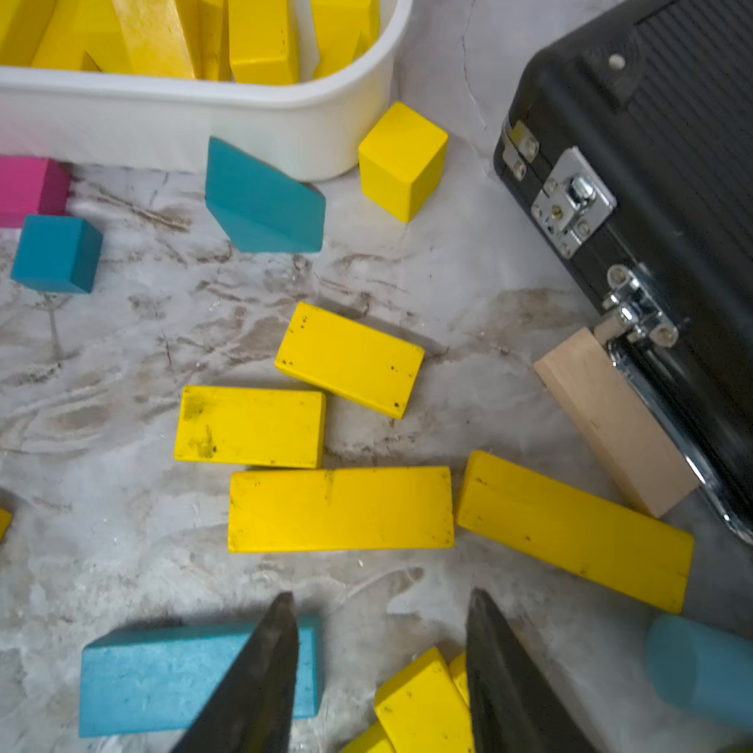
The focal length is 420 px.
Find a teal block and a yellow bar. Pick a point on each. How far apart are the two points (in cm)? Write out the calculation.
Teal block: pixel (268, 210), depth ≈ 18.9 cm
Yellow bar: pixel (611, 544), depth ≈ 16.7 cm
Gap in the image plane ≈ 19.3 cm
Depth gap = 18.9 - 16.7 = 2.2 cm
Distance = sqrt(gap in the image plane^2 + depth gap^2) = sqrt(19.3^2 + 2.2^2) = 19.4 cm
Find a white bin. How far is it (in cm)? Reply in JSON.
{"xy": [100, 118], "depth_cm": 17.2}
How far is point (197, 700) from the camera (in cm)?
15.8
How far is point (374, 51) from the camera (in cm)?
15.1
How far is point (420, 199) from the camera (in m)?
0.20
